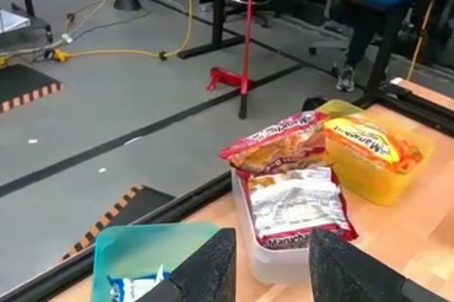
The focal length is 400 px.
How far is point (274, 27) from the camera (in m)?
3.591
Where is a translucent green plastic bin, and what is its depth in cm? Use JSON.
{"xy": [136, 247], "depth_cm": 43.0}
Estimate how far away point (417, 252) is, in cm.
51.7
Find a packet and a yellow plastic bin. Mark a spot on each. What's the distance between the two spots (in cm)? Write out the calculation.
Packet: at (286, 146), depth ≈ 47.3 cm
Yellow plastic bin: at (368, 177), depth ≈ 56.7 cm
Offset across the image ≈ 13.5 cm
Depth offset = 56.7 − 47.3 = 9.4 cm
Total distance = √(offset across the image² + depth offset²) = √(13.5² + 9.4²) = 16.5 cm
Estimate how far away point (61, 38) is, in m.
2.861
